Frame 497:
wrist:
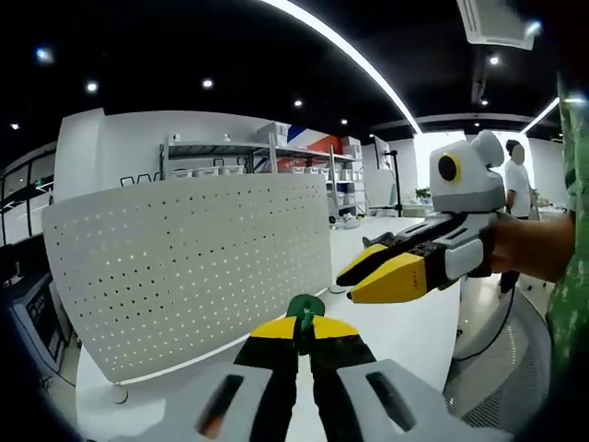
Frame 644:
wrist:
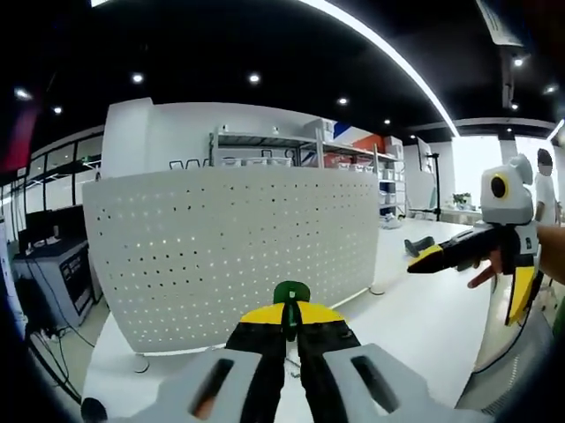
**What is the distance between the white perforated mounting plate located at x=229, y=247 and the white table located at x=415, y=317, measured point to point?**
48.8 cm

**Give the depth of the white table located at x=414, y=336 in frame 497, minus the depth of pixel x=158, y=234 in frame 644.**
7.2 cm

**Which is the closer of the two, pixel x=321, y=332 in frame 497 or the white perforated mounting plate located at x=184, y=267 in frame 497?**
pixel x=321, y=332 in frame 497

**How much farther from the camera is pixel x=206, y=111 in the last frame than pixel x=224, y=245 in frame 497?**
198.1 cm

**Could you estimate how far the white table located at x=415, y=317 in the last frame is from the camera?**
35.0 cm

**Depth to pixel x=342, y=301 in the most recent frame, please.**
48.6 cm

